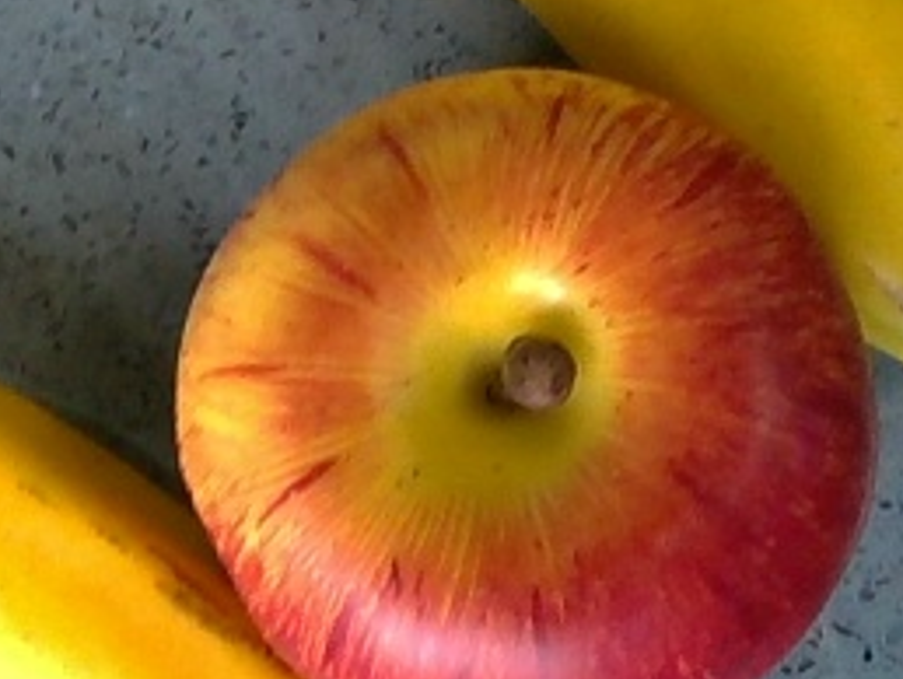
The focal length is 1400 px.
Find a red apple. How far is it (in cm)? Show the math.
Pixel: (530, 411)
Opposite edges: (229, 570), (826, 262)
Size in pixels = sqrt((826 - 229)^2 + (570 - 262)^2) = 672 px
True size ≈ 6.7 cm
Depth = focal length * true size / size in pixels = 1400 * 6.7 / 672 = 14.0 cm
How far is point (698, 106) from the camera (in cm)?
17.5
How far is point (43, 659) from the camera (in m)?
0.157
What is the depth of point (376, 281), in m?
0.136
